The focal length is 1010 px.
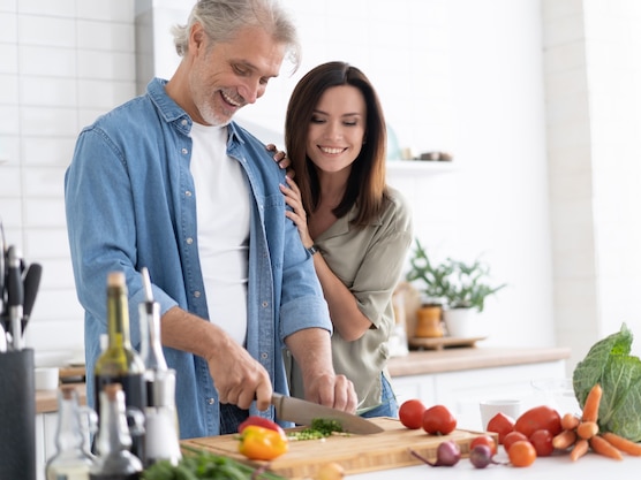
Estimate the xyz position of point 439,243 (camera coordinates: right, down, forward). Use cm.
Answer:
(53, 2, 446)

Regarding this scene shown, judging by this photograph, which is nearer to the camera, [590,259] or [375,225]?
[375,225]

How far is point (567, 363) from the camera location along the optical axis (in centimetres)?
462

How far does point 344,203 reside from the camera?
261cm

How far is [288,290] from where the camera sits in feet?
7.12

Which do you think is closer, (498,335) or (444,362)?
(444,362)

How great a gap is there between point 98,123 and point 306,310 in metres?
0.57

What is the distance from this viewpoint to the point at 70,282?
3591 millimetres

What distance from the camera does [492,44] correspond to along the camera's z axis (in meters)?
4.66

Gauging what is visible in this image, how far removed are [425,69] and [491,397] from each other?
1462 millimetres

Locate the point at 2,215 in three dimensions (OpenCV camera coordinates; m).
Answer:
(-1.11, -0.08, 3.48)

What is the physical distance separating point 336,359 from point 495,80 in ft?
8.35

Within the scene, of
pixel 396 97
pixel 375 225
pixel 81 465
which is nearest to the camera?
pixel 81 465

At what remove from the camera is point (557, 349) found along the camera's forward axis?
4.09 metres

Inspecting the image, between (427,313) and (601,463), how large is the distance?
2.54 meters

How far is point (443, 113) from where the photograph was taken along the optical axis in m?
4.40

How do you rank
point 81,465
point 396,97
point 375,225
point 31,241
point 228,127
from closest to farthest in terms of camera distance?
point 81,465, point 228,127, point 375,225, point 31,241, point 396,97

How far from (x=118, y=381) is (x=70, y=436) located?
93mm

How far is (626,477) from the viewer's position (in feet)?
5.11

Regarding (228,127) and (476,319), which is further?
(476,319)

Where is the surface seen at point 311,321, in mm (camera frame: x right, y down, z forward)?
(-18, 171, 2105)

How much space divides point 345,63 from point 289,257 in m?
0.64

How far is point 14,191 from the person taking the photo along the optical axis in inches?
138
